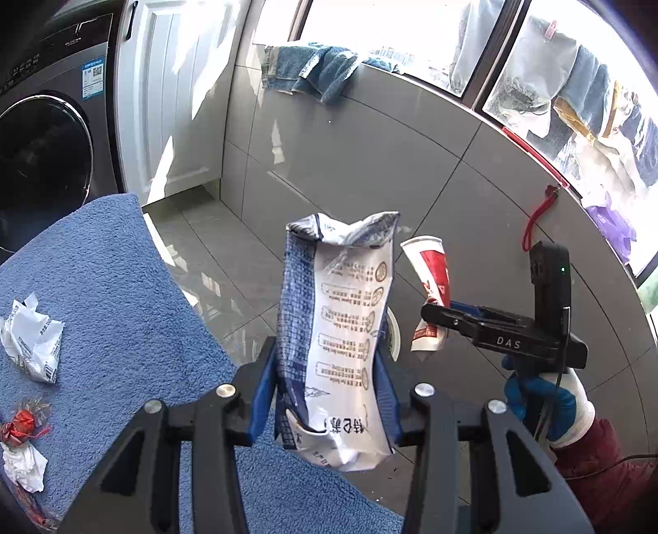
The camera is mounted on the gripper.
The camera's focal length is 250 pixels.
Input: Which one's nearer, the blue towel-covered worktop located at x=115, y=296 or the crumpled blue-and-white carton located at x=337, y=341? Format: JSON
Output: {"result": "crumpled blue-and-white carton"}
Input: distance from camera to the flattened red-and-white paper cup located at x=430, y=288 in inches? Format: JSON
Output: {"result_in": 9.1}
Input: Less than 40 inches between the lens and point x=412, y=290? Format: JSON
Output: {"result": true}
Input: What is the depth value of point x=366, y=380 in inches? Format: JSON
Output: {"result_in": 3.8}
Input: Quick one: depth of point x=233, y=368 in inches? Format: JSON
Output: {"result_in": 8.2}
